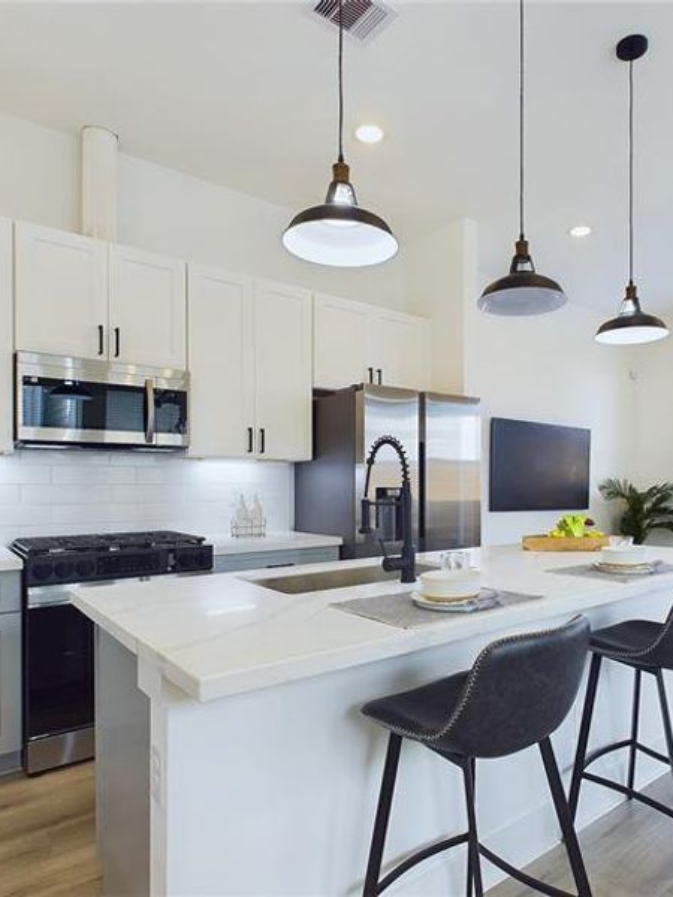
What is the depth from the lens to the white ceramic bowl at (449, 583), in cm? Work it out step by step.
Edge pixels: (417, 585), (482, 585)
True size parallel to the image plane: about 17.9 cm
Size in pixels = 482 - 417 = 65 px
Focal length: about 630 px
Depth = focal length * true size / size in pixels = 630 * 17.9 / 65 = 173.5 cm
